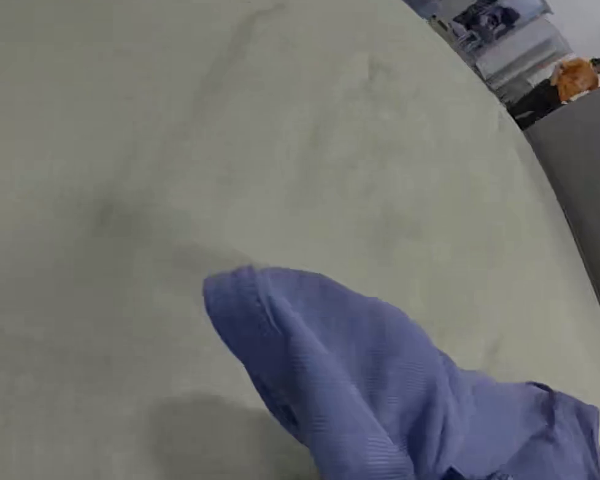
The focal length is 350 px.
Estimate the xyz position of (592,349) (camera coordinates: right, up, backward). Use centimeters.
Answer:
(60.4, -20.5, -52.0)

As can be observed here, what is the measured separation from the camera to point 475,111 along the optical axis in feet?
2.320

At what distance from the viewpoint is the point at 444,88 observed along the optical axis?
0.624 meters

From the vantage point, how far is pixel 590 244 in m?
0.852

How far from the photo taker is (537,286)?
42.8 cm

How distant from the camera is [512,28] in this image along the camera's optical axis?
18.012 feet

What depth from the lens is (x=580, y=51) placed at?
16.794 feet

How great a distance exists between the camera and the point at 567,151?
1.057 m

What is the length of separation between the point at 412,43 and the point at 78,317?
78.2 centimetres

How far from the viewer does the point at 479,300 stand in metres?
0.296

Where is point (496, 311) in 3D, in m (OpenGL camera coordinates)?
(0.196, -0.067, -0.307)

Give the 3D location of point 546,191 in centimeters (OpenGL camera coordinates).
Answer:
(77.0, 19.7, -93.2)

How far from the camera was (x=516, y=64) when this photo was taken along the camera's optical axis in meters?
5.055

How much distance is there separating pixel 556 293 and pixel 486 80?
6594 mm

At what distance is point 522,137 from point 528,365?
1.174 m
